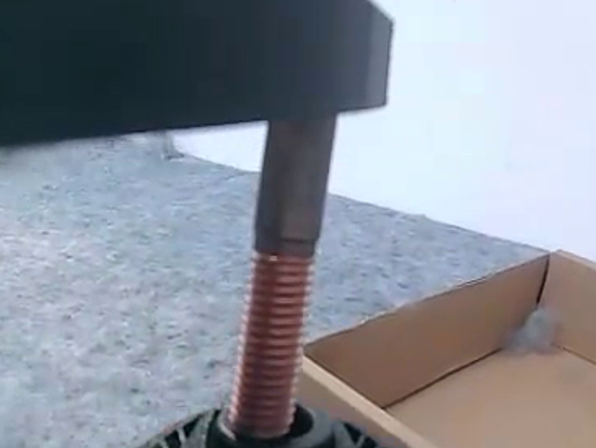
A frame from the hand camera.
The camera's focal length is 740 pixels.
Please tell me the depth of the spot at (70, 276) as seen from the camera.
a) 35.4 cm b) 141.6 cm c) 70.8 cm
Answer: a
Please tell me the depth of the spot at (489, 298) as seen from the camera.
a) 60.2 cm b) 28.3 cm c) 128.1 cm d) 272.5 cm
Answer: b
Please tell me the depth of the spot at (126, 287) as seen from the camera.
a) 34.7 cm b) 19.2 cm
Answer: a
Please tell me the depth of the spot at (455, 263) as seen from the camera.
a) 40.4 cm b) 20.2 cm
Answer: a
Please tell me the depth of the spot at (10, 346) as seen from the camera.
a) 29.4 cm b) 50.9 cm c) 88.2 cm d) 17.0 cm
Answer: a
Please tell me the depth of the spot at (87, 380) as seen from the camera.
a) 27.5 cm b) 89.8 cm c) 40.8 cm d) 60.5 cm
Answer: a
